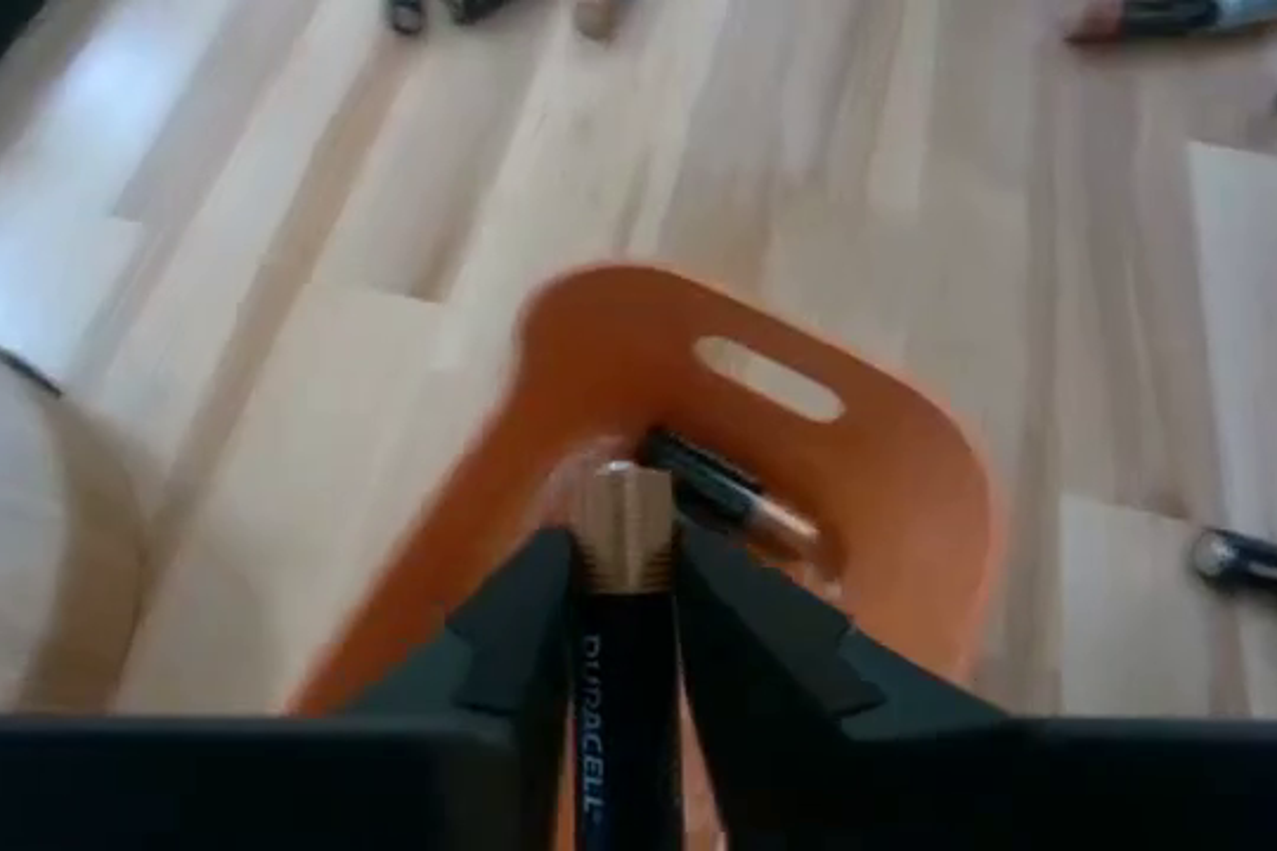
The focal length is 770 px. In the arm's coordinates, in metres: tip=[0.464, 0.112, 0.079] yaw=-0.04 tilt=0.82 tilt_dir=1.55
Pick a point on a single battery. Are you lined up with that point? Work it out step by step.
Single battery: pixel (616, 651)
Going straight down, the gripper lands at: (634, 565)
Gap right in the picture ≈ -0.003 m
Gap up in the picture ≈ -0.014 m
Picture right, in the arm's axes = (cos(yaw), sin(yaw)) = (cos(-0.04), sin(-0.04)) = (0.999, -0.040)
Picture up, in the arm's axes = (-sin(yaw), cos(yaw)) = (0.040, 0.999)
Move = gap right * picture right + gap up * picture up = -0.003 * (0.999, -0.040) + (-0.014) * (0.040, 0.999) = (-0.004, -0.014) m
Goal = tip + move = (0.464, 0.112) + (-0.004, -0.014) = (0.460, 0.098) m
Length of the move = sqrt((-0.004)^2 + (-0.014)^2) = 0.015 m
Lined up (within 0.02 m)? 0.015 < 0.02, so yes
